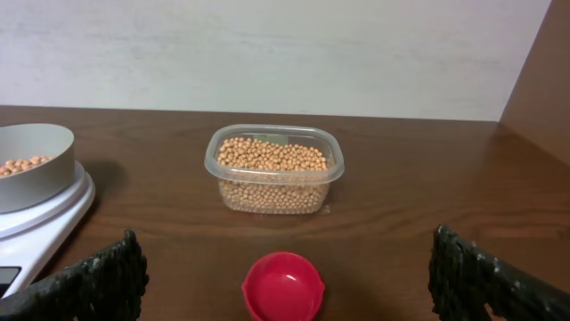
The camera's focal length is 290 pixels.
distance from camera to the bowl at pixel (283, 285)? Roughly is fine.
10 inches
What's the approach distance from the fingertips to the scale at pixel (36, 226)? Roughly is fine.
6 inches
Say the move that gets the fingers lined up with the bowl at pixel (283, 285). Roughly is fine.
right by 0 inches, down by 5 inches
How much left-right adjustment before the fingers are lined up with the scale at pixel (36, 226)? Roughly is fine.
left by 10 inches
